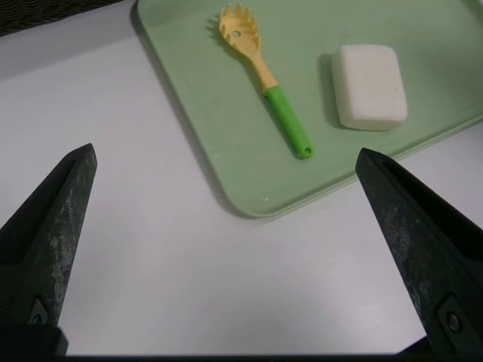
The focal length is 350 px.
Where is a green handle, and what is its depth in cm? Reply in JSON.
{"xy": [275, 94], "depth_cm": 33.5}
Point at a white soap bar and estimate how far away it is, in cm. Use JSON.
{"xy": [369, 88], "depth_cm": 32.9}
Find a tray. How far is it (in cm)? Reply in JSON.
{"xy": [410, 9], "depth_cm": 40.3}
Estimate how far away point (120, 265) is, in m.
0.29
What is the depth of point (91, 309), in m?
0.28
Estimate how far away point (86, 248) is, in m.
0.29
